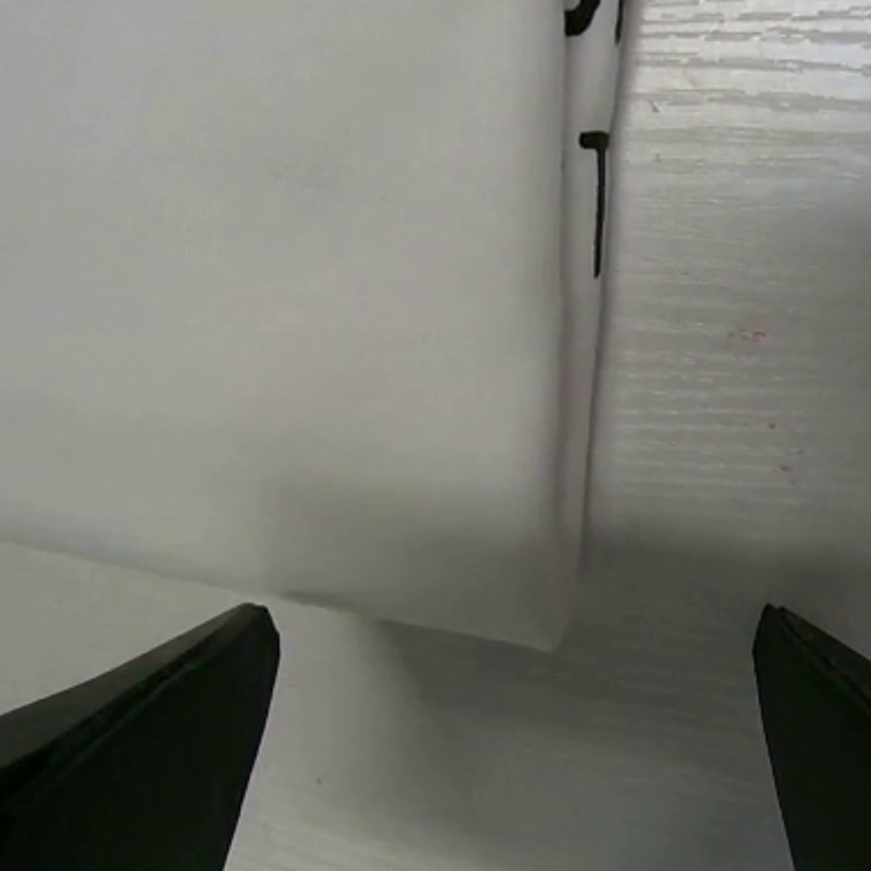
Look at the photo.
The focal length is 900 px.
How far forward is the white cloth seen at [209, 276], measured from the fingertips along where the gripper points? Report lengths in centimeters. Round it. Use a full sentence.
In the gripper's forward direction, the gap from the tips to the white cloth seen at [209, 276] measures 5 cm.
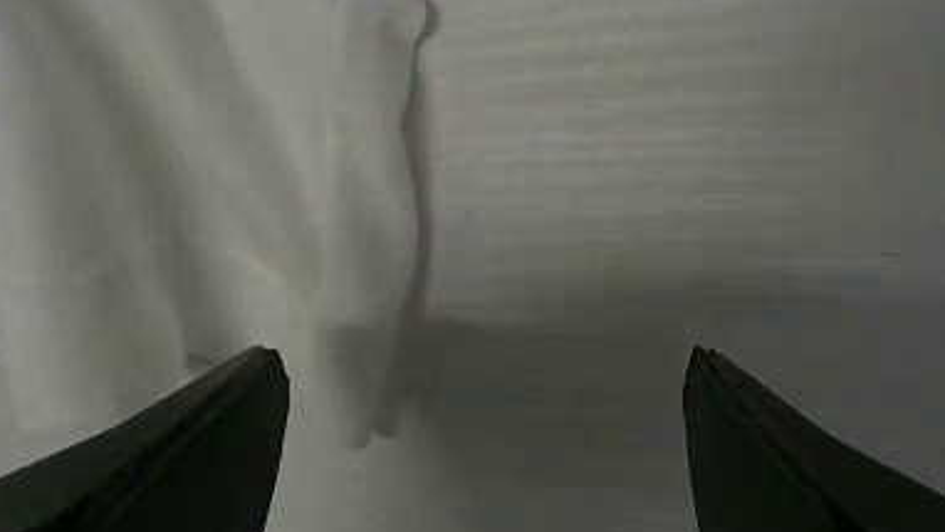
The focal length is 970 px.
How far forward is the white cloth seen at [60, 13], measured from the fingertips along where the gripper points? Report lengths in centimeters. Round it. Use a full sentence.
In the gripper's forward direction, the gap from the tips to the white cloth seen at [60, 13] measures 6 cm.
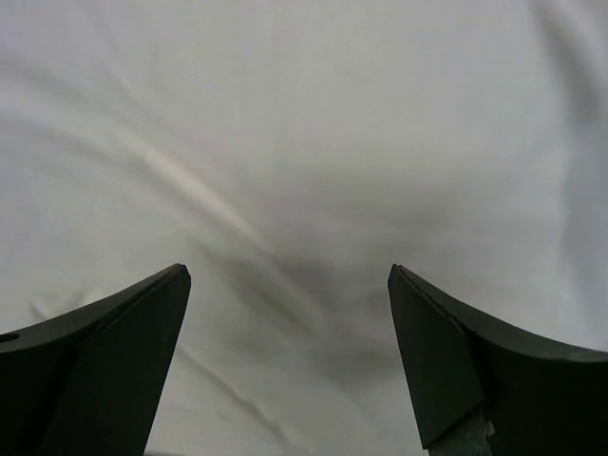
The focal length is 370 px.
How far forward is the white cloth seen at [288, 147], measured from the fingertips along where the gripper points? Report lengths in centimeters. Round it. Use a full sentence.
In the gripper's forward direction, the gap from the tips to the white cloth seen at [288, 147] measures 8 cm.
